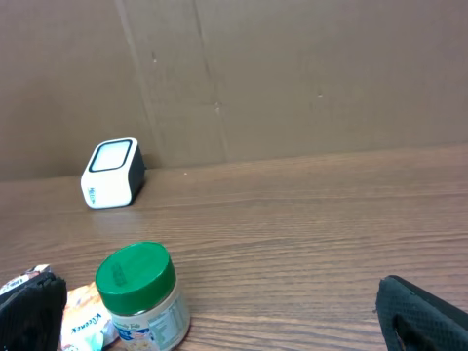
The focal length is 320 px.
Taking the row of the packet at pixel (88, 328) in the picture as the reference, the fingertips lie above it.
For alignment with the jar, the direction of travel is left.
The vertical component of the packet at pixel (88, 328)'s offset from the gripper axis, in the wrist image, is 180 mm down.
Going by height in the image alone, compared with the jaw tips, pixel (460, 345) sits lower.
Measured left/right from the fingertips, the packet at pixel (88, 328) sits 130 mm left.
